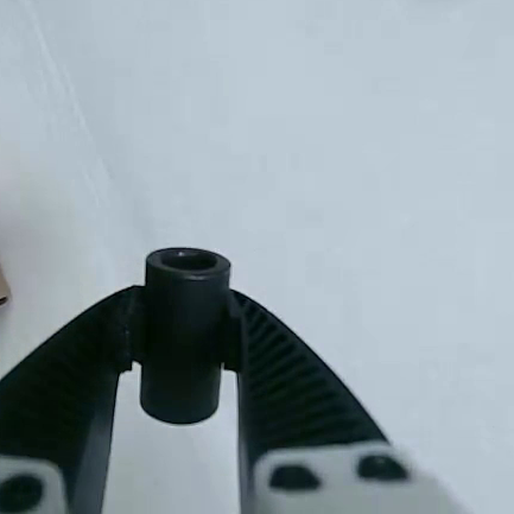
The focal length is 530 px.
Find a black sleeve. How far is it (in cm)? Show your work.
Position in the image: (184, 275)
Opposite edges: (186, 423), (195, 248)
Apparent size = sqrt((195 - 186)^2 + (423 - 248)^2) = 175 px
True size: about 4.4 cm
Distance from the camera = focal length * true size / apparent size = 530 * 4.4 / 175 = 13.3 cm
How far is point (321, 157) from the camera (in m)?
0.249
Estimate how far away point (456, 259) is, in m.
0.246
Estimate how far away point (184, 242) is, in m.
0.251
